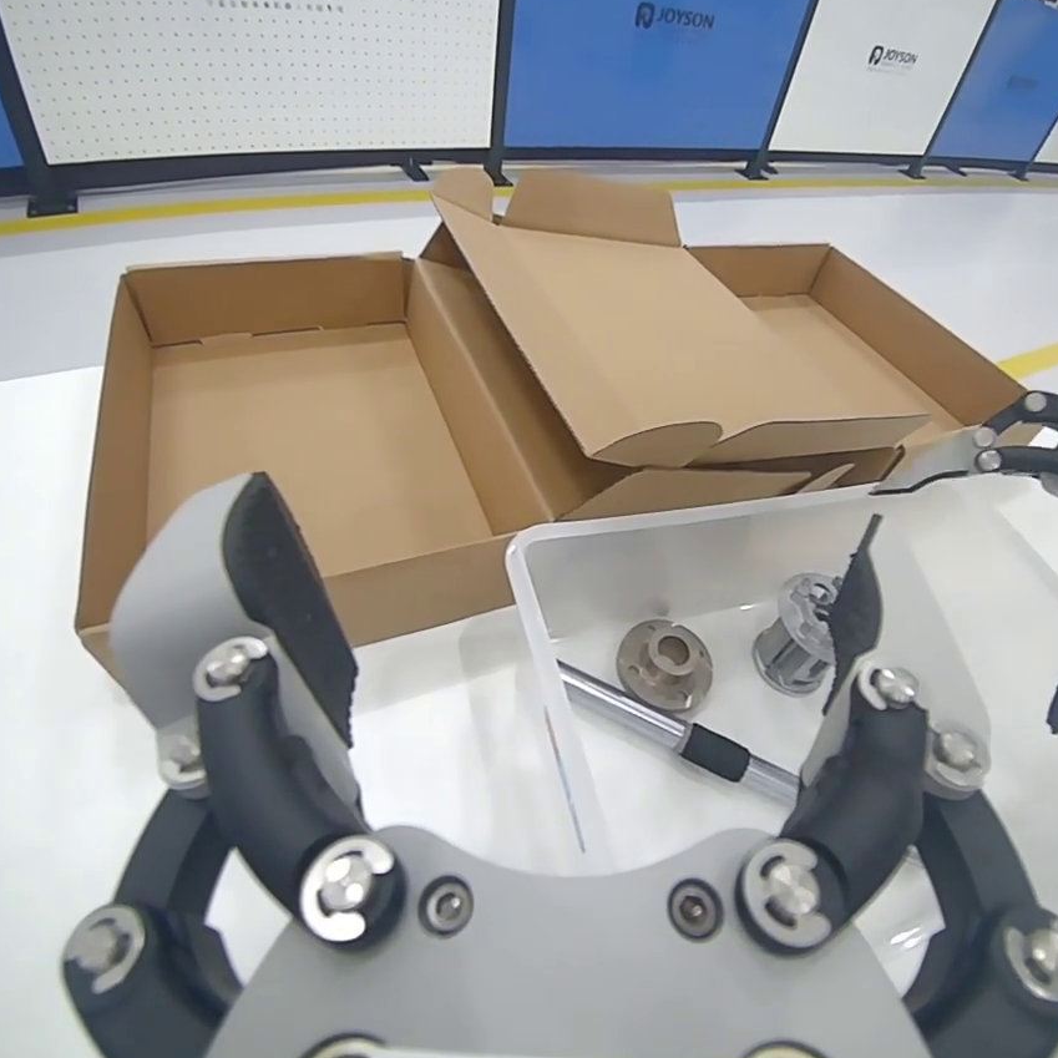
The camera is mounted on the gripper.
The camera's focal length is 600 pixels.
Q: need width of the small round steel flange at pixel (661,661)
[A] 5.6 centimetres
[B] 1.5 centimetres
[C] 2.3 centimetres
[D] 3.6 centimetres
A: [A] 5.6 centimetres
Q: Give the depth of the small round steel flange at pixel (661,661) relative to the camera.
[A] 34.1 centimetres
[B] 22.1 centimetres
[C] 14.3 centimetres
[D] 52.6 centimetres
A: [A] 34.1 centimetres
